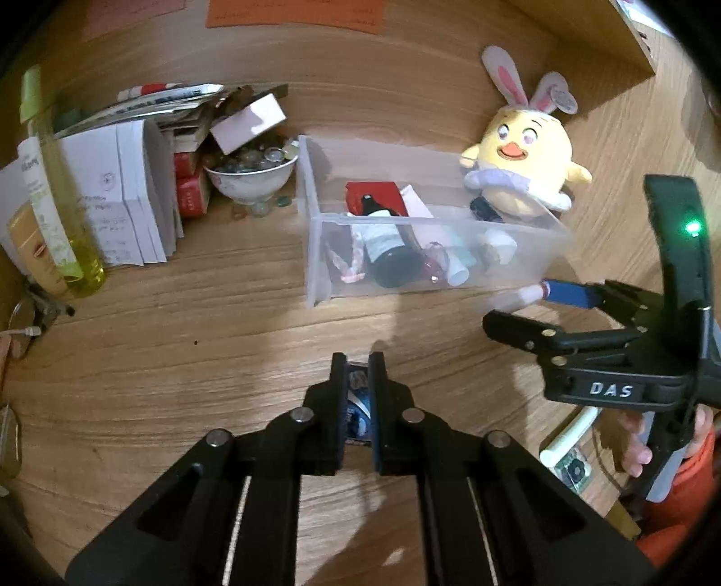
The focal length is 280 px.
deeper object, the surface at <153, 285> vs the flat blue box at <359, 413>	The surface at <153, 285>.
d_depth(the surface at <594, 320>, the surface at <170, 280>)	2.1 in.
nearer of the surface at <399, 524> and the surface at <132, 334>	The surface at <399, 524>.
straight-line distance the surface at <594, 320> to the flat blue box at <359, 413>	12.7 in.
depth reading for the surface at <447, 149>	15.9 in.
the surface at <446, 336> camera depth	8.1 in.
